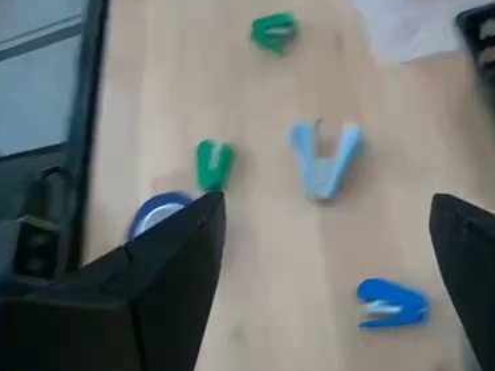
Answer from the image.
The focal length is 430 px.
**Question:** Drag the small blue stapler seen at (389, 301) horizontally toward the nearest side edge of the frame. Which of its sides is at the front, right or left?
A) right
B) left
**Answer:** A

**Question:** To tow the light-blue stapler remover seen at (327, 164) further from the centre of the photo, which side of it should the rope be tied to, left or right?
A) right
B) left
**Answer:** A

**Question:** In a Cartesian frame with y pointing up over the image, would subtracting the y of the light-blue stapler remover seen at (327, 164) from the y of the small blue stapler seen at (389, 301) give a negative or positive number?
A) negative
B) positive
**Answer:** A

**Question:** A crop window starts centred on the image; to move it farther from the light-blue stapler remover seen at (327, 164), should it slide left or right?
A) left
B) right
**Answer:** A

